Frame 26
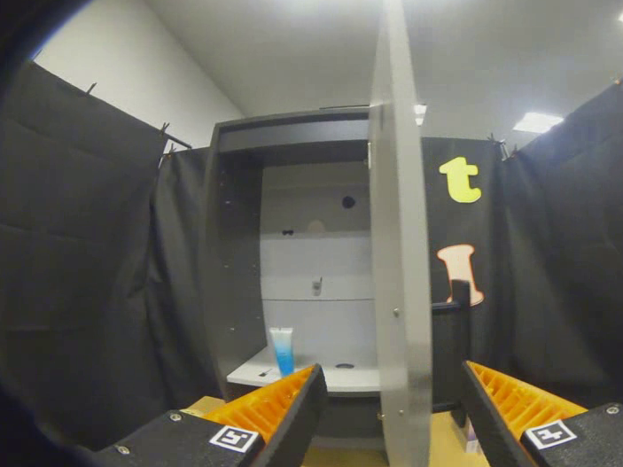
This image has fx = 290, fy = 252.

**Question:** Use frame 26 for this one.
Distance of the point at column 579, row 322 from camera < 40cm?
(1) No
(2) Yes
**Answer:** 1

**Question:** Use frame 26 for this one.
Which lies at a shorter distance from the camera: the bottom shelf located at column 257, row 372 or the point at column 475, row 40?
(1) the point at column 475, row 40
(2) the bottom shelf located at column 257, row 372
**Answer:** 2

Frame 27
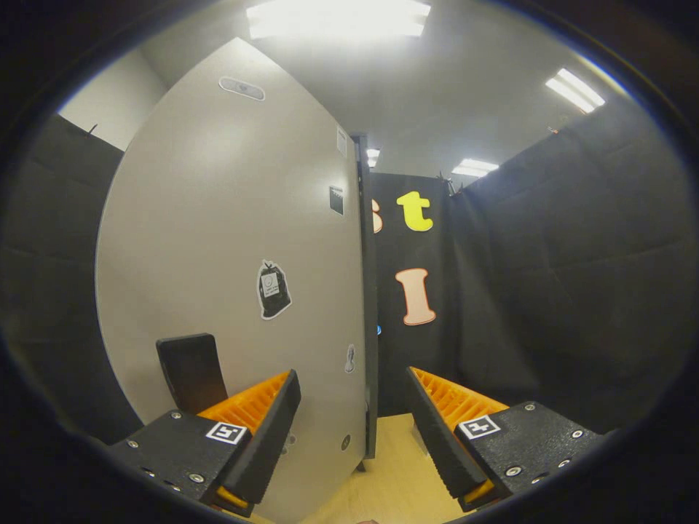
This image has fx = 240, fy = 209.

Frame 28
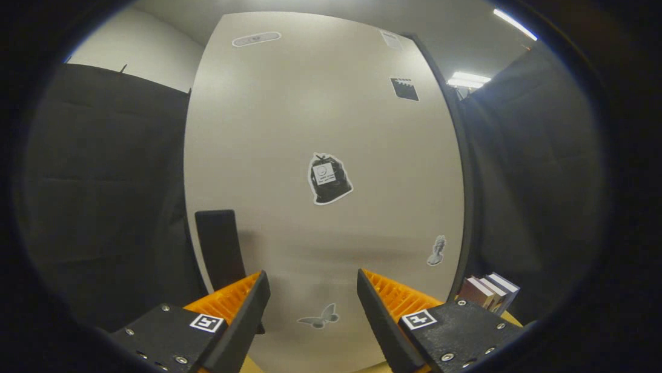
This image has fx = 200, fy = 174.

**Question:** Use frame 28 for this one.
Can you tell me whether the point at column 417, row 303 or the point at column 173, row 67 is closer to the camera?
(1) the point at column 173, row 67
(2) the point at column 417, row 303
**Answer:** 2

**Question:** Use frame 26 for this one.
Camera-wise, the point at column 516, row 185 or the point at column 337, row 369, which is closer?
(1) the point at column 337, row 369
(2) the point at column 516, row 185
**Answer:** 1

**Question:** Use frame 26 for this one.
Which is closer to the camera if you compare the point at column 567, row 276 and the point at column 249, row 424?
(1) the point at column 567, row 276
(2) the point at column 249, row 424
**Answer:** 2

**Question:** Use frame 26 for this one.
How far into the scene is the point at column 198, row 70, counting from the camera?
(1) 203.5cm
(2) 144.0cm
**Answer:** 1

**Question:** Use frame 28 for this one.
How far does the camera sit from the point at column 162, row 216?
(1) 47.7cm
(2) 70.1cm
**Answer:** 2

